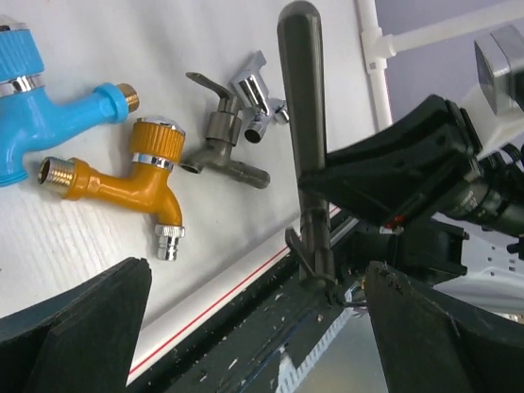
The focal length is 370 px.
What lateral offset do the fingertips have to make up to be aligned with the blue faucet in cm? Write numbers in words. Answer: thirteen centimetres to the left
How much approach distance remains between the fingertips and the blue faucet in cm? Write numbers in words. Answer: eleven centimetres
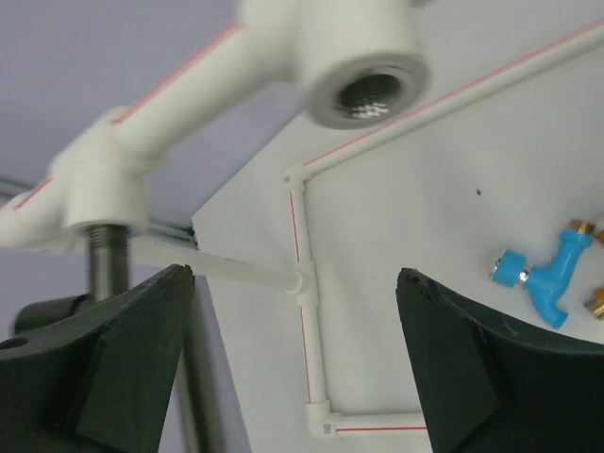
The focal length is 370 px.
What lateral offset do the fingertips have to make up to be aligned with the blue faucet in cm? Write numbers in words. Answer: twenty-five centimetres to the right
How much approach distance remains between the fingertips and the blue faucet in cm? Write numbers in words. Answer: eleven centimetres
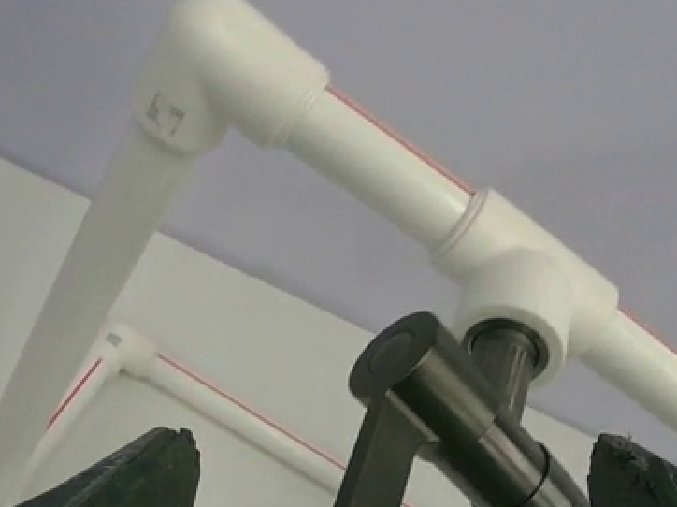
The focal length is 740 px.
How much approach distance remains between the fingertips and the faucet at (446, 401) in cm? Write numbers in words. Answer: three centimetres
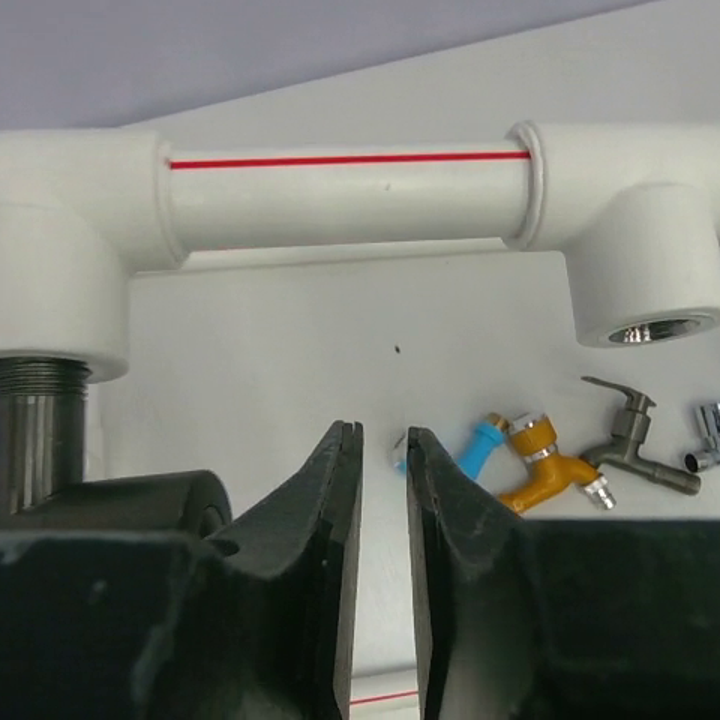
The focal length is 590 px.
How much approach distance remains between the fingertips and the faucet at (632, 420) in cm? Write numbers in words. Answer: twenty-one centimetres
